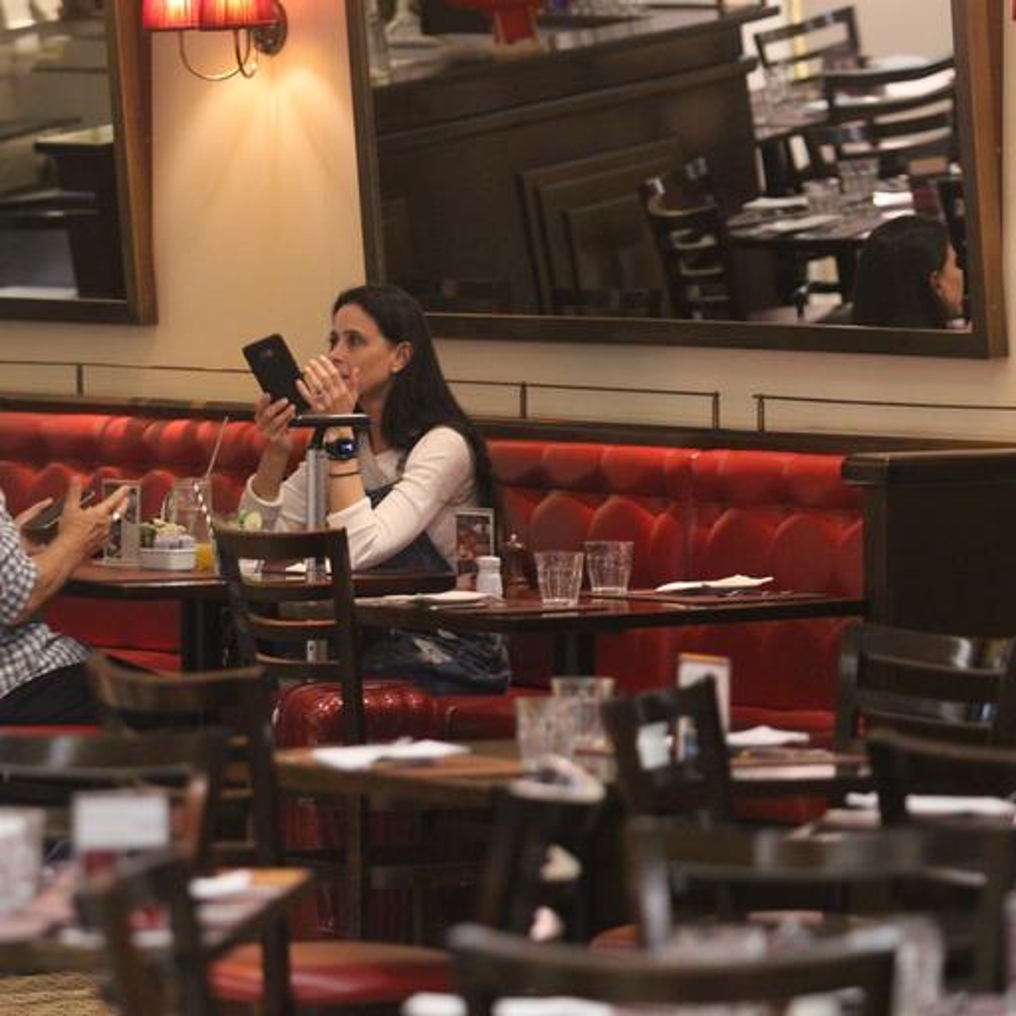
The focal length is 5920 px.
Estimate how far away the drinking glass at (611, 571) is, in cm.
1328.1
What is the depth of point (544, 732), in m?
9.19
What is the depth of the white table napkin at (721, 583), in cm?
1359.4
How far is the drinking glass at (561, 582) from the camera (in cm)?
1278.1
